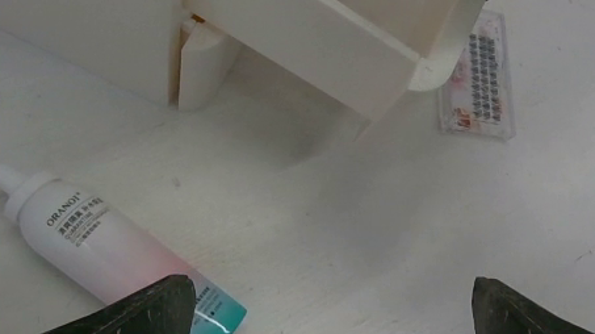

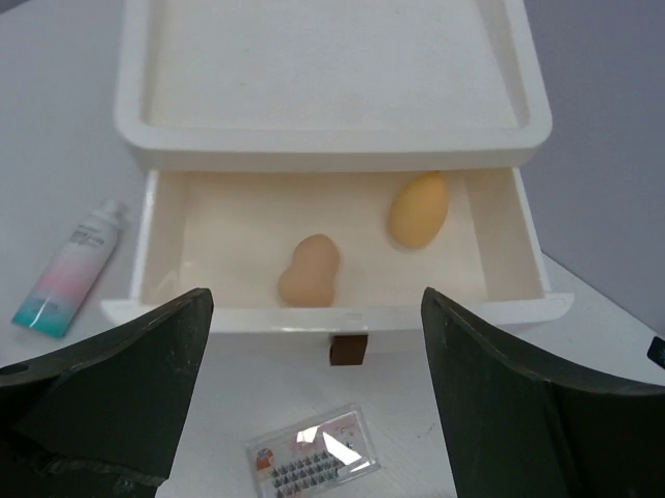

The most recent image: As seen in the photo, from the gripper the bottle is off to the left.
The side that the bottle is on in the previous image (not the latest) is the left.
